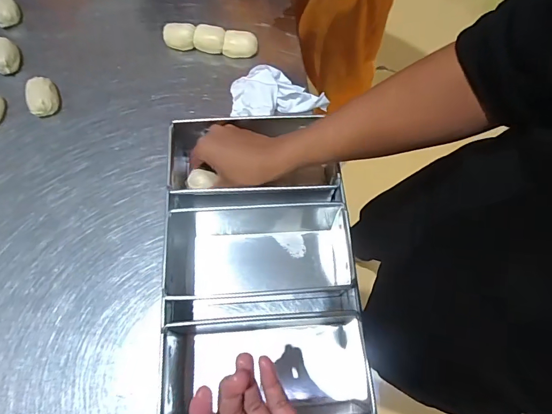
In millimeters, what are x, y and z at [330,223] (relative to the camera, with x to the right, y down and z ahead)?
(75, 23, 520)

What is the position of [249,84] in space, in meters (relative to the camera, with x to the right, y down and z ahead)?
(-0.041, -0.191, 0.586)

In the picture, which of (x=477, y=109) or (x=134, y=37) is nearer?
(x=477, y=109)

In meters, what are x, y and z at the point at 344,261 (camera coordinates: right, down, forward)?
(0.091, 0.073, 0.503)

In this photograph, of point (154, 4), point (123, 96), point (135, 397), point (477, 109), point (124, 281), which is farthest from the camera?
point (154, 4)

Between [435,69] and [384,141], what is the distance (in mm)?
81

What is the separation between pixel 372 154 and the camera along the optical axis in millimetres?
411

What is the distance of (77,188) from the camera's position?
55.0 cm

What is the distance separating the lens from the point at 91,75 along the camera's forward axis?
2.047ft

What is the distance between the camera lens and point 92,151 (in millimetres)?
571

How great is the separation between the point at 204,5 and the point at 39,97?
0.324 meters

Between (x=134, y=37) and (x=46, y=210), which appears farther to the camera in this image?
(x=134, y=37)

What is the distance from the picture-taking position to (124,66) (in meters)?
0.628

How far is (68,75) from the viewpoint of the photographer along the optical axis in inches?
24.52

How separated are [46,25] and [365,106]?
602mm

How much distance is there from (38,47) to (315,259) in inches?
23.18

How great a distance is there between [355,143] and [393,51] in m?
1.466

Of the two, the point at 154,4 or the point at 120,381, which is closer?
the point at 120,381

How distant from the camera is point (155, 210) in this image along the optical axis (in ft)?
1.756

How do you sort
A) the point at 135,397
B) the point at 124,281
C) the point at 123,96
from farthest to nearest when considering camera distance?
the point at 123,96 → the point at 124,281 → the point at 135,397

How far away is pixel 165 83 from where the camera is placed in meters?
0.618

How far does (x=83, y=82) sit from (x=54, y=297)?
1.142ft

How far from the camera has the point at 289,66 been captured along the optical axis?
2.086 ft
